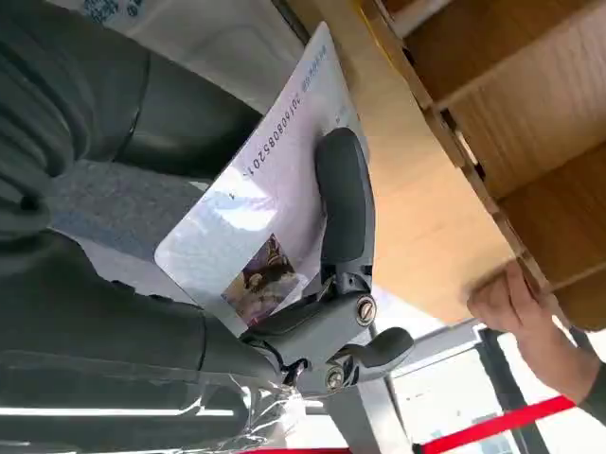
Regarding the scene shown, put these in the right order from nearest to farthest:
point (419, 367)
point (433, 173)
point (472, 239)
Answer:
point (433, 173)
point (472, 239)
point (419, 367)

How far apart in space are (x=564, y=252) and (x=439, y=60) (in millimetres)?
101

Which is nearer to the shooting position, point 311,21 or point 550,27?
point 550,27

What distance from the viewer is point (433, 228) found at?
1.165 feet

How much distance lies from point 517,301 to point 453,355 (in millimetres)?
3333

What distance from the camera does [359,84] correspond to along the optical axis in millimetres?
214

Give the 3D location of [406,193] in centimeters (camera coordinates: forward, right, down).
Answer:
(30.4, 7.8, -2.5)

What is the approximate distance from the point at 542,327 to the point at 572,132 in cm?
38.6

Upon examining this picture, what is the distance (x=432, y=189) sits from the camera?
305 millimetres

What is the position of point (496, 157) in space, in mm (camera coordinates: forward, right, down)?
(184, 90, -32)

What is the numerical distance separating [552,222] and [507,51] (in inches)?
3.71

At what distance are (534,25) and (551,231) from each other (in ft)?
0.319

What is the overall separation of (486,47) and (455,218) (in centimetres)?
24.6

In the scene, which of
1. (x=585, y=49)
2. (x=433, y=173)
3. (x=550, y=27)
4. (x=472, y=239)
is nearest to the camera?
(x=550, y=27)

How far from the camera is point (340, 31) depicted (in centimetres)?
18.9

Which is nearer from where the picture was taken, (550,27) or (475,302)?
(550,27)

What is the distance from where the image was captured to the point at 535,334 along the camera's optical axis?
48.6cm

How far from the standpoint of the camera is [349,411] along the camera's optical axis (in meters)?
1.175

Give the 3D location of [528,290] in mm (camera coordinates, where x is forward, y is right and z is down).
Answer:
(446, 258, 73)

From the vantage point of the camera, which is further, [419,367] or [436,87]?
[419,367]

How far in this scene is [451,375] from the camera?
3374 mm

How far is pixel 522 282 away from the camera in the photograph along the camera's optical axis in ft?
1.466

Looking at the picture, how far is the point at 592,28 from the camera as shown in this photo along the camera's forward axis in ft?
0.474
